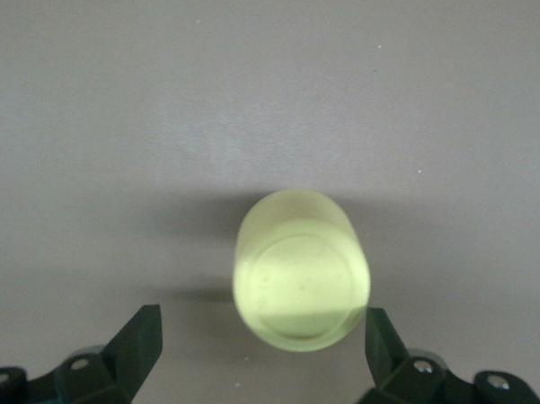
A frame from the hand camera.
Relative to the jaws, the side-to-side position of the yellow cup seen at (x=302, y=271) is 0.6 in right.
